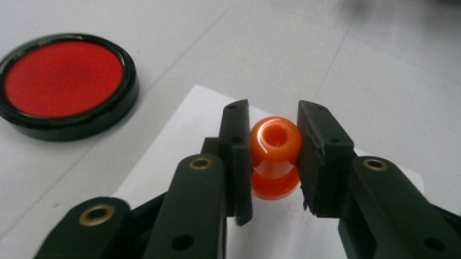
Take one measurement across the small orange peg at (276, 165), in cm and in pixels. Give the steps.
Actual size ≈ 3.3 cm
Opposite edges: (276, 116), (276, 199)
Size in pixels = 199 - 116 = 83 px
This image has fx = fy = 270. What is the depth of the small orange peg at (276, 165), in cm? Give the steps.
Distance from the camera = focal length * actual size / size in pixels = 270 * 3.3 / 83 = 10.7 cm
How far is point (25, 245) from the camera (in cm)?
11.1
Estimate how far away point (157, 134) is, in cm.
14.7
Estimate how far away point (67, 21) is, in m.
0.181
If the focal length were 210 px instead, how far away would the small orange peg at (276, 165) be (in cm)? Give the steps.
Distance from the camera = focal length * actual size / size in pixels = 210 * 3.3 / 83 = 8.3 cm
